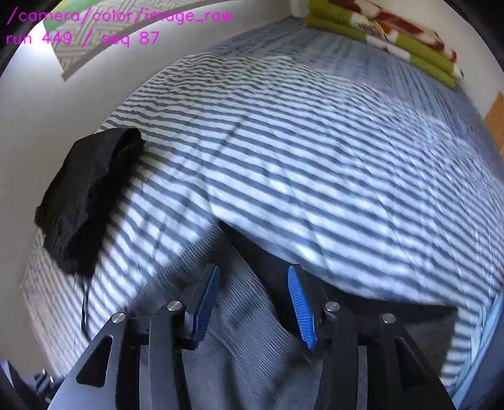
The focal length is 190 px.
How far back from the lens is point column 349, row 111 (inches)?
About 12.0 in.

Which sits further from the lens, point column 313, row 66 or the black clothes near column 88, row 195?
My answer is point column 313, row 66.

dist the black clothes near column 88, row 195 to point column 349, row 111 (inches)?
Estimated: 18.8 in.

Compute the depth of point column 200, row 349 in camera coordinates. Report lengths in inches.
The depth is 6.7 in.

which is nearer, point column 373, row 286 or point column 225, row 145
Point column 373, row 286 is in front.

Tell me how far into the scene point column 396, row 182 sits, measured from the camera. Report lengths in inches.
That's 9.2 in.

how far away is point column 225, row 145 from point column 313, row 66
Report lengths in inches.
About 15.9 in, straight-line.

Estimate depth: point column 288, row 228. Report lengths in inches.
I'd estimate 8.8 in.

